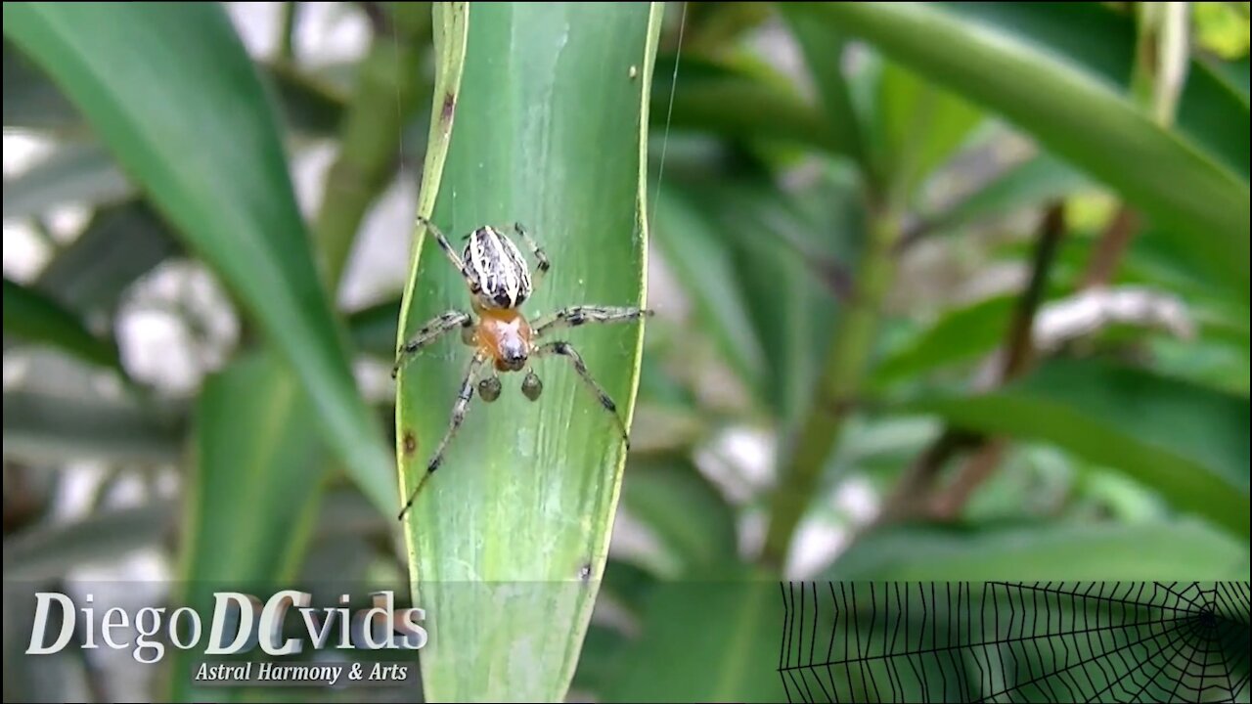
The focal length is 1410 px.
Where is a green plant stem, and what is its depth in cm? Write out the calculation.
Pixel: (834, 387)
Edge pixels: (772, 565), (894, 212)
Apparent span = √((894 - 772)² + (565 - 212)²) = 373 px
Physical span ≈ 7.2 cm
Distance = focal length × physical span / apparent span = 1410 × 7.2 / 373 = 27.2 cm
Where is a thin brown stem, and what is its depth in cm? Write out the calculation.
Pixel: (1009, 369)
Edge pixels: (916, 513), (1062, 205)
Apparent span = √((1062 - 916)² + (513 - 205)²) = 341 px
Physical span ≈ 6.8 cm
Distance = focal length × physical span / apparent span = 1410 × 6.8 / 341 = 28.1 cm
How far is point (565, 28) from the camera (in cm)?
16.9
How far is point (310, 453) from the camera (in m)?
0.216
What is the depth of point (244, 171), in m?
0.191
